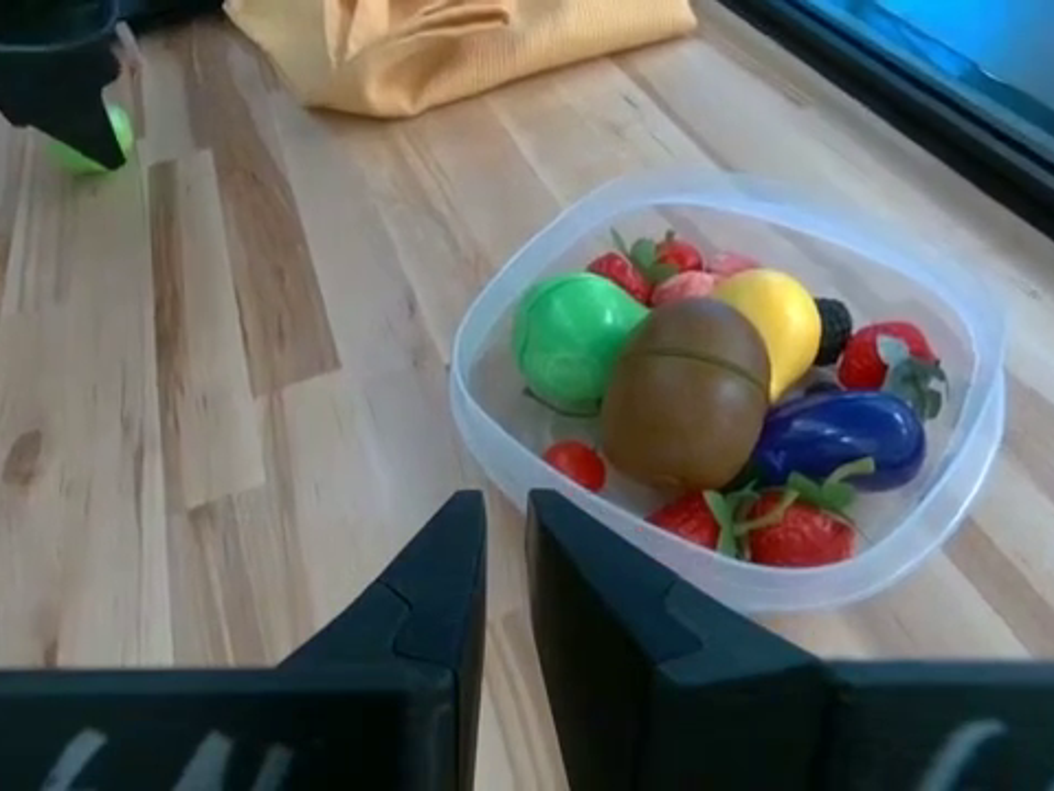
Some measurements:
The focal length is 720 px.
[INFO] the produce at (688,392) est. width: 47mm
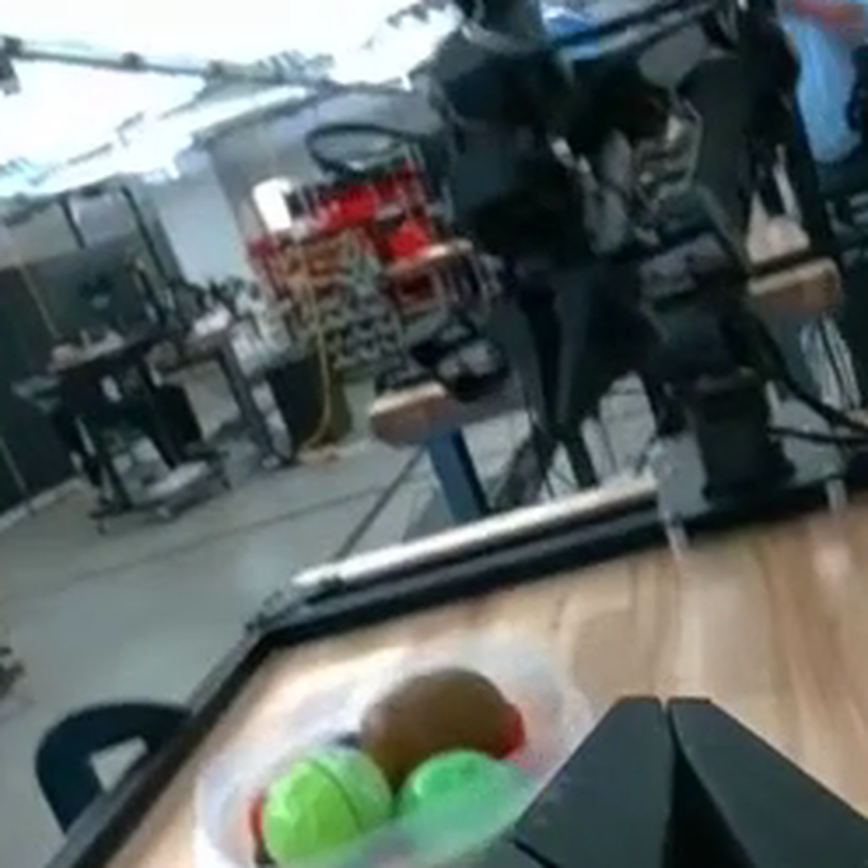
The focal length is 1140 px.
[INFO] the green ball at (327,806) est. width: 51mm
